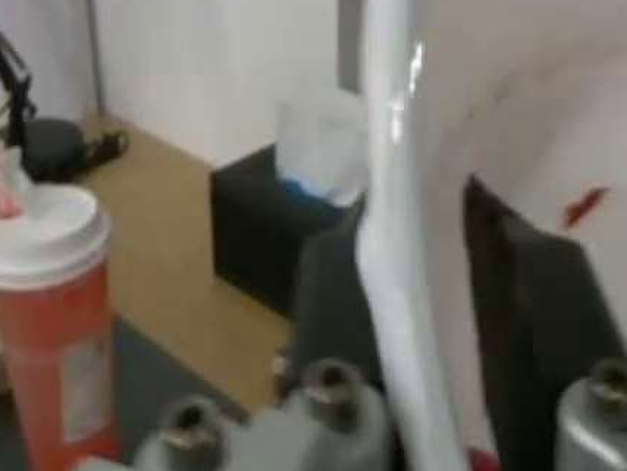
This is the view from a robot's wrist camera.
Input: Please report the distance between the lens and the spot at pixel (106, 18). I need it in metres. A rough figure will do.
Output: Approx. 1.18 m
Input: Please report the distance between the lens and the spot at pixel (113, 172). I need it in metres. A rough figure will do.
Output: Approx. 1.05 m
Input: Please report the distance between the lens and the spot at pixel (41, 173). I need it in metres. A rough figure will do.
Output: Approx. 1.02 m
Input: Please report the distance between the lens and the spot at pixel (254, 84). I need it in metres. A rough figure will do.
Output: Approx. 0.97 m
